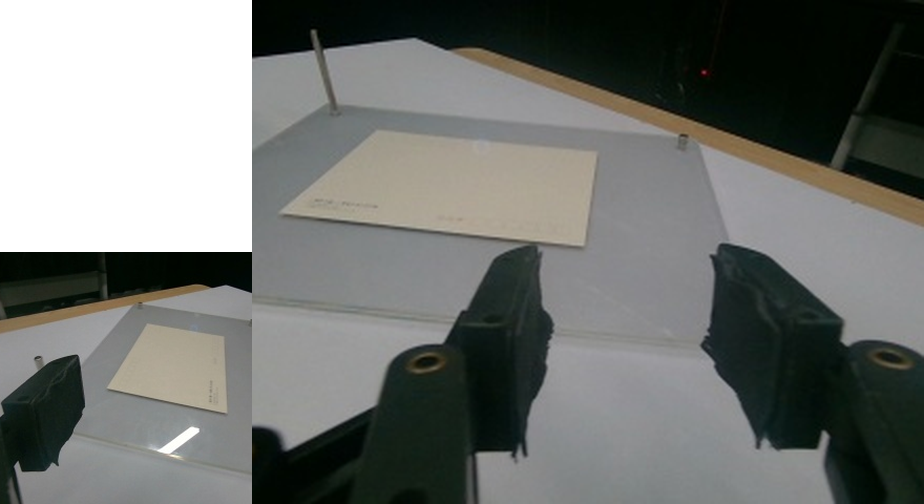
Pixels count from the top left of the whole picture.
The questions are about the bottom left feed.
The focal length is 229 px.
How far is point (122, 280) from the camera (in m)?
2.39
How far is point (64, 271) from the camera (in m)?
1.76
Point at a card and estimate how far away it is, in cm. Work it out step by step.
Position in the image: (172, 363)
Opposite edges: (127, 355), (225, 375)
Size in the image = √((225 − 127)² + (375 − 355)²) = 100 px
True size ≈ 13.3 cm
Depth = focal length × true size / size in the image = 229 × 13.3 / 100 = 30.5 cm
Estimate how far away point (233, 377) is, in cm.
29.3
